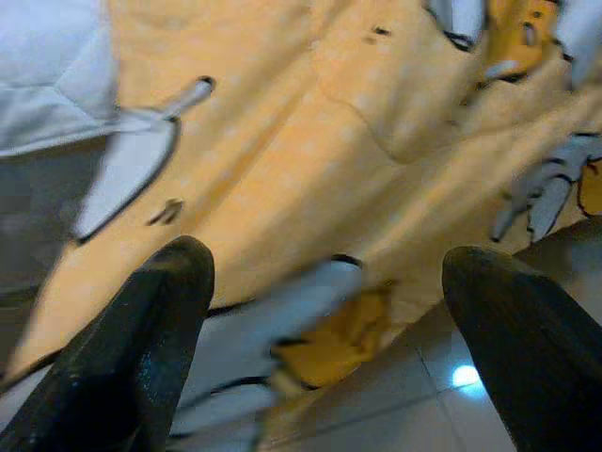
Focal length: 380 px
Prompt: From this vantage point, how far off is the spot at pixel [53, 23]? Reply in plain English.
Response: Close to 38.2 centimetres.

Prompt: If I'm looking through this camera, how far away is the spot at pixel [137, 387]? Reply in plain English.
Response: 6.1 centimetres.

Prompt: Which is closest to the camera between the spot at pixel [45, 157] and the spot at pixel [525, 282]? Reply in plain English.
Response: The spot at pixel [525, 282] is the nearer one.

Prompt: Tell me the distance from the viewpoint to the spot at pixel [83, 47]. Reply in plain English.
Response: Roughly 37.9 centimetres.

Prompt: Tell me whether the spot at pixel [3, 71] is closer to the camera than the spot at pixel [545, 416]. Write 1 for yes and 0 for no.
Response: 0

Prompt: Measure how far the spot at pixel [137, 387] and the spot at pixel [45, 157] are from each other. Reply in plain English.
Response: Somewhere around 43.6 centimetres.

